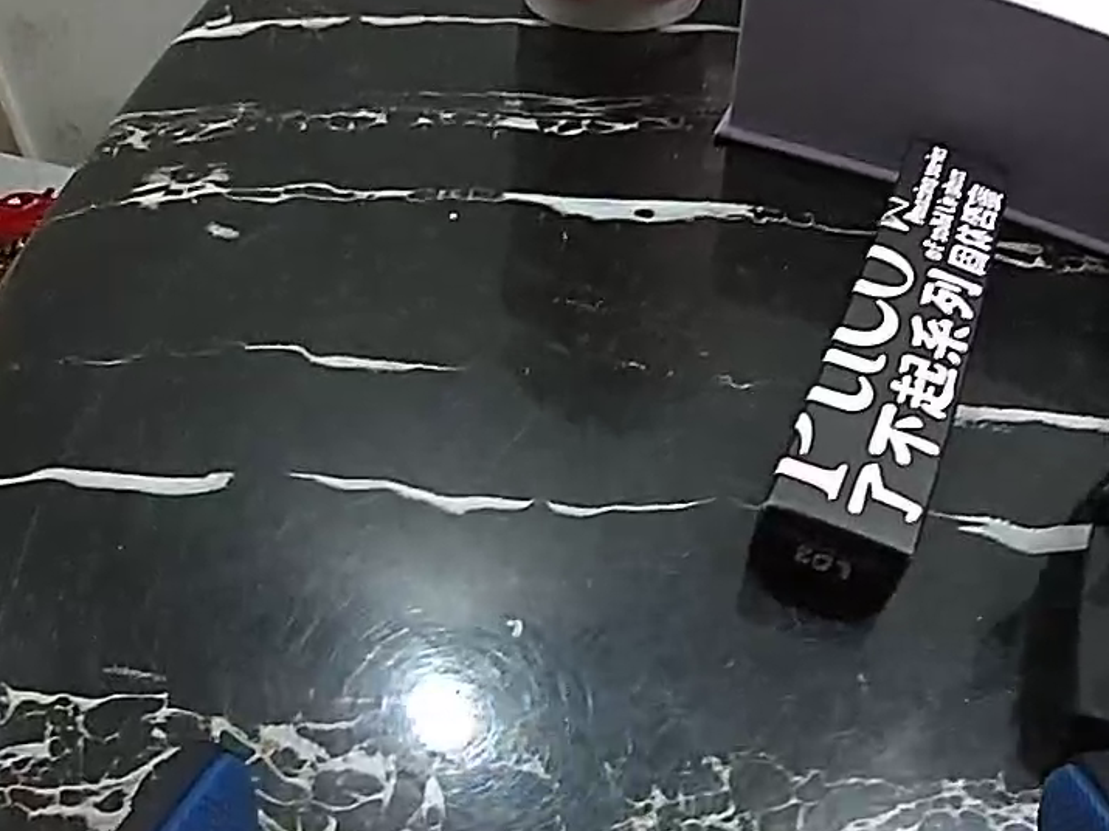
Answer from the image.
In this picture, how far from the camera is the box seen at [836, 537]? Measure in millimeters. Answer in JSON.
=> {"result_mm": 148}
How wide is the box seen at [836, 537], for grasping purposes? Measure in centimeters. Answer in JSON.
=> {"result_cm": 2.5}
